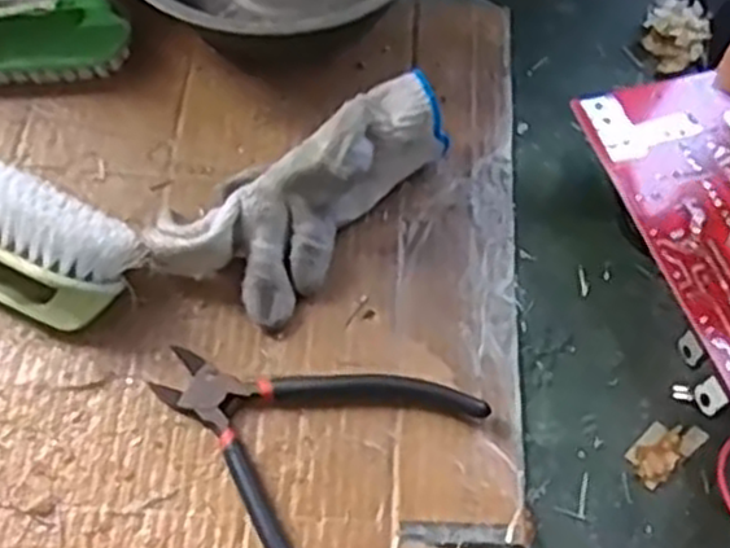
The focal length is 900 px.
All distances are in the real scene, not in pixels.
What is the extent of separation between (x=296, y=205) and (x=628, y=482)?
0.654ft

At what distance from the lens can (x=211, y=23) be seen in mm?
444

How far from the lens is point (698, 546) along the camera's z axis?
1.313 feet

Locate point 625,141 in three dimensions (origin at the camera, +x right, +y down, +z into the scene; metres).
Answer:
(0.129, -0.066, 0.435)

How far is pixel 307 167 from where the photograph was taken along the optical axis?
1.368ft

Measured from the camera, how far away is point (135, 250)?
16.48 inches

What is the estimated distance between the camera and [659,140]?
43.7 centimetres

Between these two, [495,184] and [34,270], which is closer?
[34,270]

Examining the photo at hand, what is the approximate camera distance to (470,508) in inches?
15.81

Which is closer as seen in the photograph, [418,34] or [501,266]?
[501,266]

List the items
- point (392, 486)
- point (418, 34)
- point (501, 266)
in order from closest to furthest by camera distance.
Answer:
point (392, 486), point (501, 266), point (418, 34)

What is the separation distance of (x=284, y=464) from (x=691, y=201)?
22.6 centimetres

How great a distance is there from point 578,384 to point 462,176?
0.124 m

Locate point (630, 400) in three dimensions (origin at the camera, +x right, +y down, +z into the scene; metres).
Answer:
(0.126, 0.059, 0.424)

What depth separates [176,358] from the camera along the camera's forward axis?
43.3cm

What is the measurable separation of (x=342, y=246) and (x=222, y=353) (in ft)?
0.259

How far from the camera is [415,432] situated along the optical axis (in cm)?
41.6

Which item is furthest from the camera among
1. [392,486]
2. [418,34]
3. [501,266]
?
[418,34]

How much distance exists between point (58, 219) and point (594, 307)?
25.7cm

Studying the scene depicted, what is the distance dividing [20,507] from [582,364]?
0.261 metres

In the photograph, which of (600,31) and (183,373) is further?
(600,31)

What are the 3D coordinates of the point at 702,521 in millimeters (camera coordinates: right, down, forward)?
(151, 110, 404)

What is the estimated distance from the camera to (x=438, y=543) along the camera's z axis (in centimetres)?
39.7
